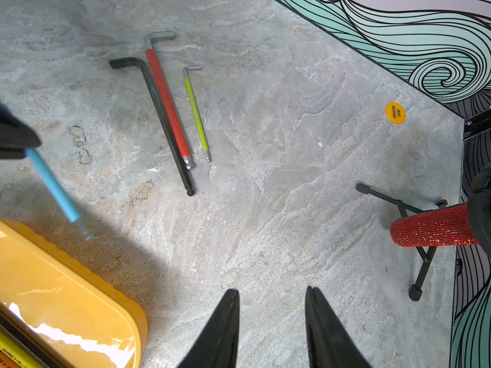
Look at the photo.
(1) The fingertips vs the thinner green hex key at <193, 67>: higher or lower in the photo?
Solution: lower
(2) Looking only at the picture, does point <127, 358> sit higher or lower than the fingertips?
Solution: lower
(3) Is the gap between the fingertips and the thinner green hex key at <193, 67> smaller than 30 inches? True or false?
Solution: true
